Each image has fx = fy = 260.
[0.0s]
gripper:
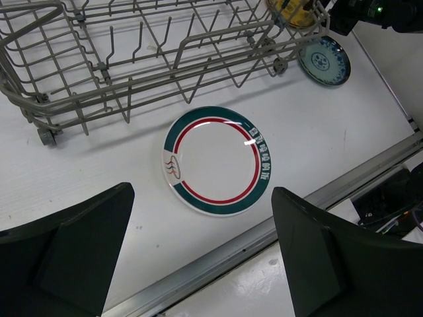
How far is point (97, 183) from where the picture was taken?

15.7 inches

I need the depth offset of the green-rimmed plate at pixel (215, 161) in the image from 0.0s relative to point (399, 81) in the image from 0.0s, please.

-9.8 inches

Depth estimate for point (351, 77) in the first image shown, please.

25.6 inches

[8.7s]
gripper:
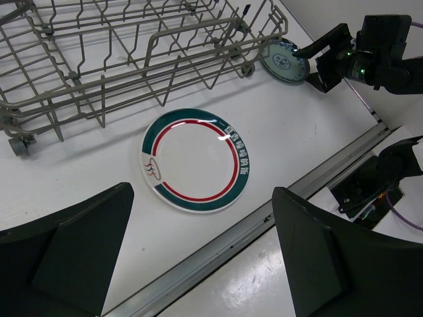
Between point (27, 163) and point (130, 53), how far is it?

10.3 inches

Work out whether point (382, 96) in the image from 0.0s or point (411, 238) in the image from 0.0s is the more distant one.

point (382, 96) in the image from 0.0s

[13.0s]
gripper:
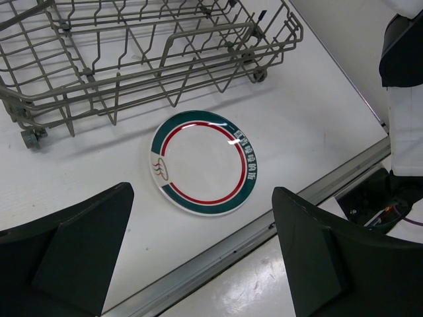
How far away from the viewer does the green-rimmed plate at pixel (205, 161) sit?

18.5 inches

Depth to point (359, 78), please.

30.7 inches

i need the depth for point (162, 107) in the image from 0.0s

18.5 inches

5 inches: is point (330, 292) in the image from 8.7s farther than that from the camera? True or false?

false

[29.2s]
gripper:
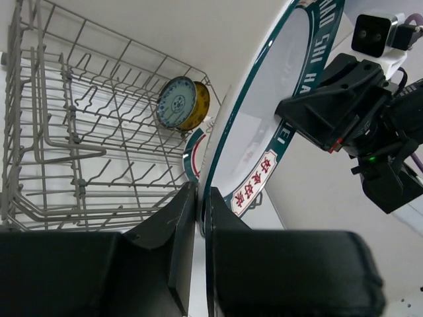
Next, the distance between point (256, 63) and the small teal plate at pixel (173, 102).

25.6 inches

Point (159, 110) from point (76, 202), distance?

14.6 inches

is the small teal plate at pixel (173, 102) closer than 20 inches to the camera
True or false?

false

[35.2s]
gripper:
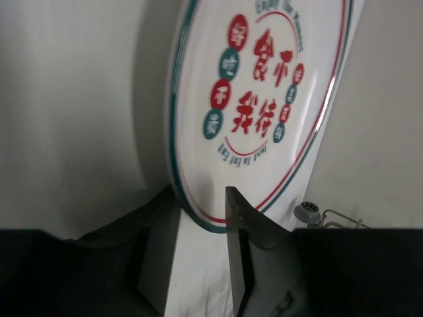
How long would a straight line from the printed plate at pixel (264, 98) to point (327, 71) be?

4.4 inches

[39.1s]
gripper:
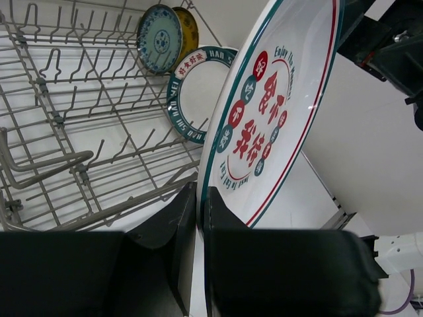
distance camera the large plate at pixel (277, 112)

8.7 inches

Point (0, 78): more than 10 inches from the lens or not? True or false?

true

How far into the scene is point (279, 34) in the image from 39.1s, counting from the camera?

6.2 inches

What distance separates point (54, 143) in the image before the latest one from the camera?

3.5 inches

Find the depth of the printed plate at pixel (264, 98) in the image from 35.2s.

7.1 inches

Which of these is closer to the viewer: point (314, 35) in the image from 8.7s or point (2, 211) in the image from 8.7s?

point (2, 211) in the image from 8.7s

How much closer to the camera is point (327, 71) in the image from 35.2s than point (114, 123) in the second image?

8.0 inches

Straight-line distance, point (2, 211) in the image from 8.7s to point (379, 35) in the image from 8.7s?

26.2 inches

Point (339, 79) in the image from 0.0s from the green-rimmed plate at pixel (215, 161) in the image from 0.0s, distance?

15.6 inches

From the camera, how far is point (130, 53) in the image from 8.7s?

19.2 inches

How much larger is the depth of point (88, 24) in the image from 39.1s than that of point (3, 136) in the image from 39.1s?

7.0 inches

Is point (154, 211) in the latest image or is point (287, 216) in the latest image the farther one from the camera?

point (287, 216) in the latest image

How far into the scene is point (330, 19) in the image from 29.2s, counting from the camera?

7.7 inches

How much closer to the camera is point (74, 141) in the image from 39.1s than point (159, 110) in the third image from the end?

11.2 inches

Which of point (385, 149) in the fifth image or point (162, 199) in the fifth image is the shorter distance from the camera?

point (162, 199) in the fifth image

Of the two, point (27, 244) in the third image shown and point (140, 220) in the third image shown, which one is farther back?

point (140, 220) in the third image shown

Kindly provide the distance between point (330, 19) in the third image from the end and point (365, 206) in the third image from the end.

29.4 inches

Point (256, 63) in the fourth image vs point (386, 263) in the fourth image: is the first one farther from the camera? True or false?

false

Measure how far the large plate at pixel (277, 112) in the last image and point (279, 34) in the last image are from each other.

2.9 inches

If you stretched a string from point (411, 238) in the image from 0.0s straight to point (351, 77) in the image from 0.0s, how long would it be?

15.6 inches

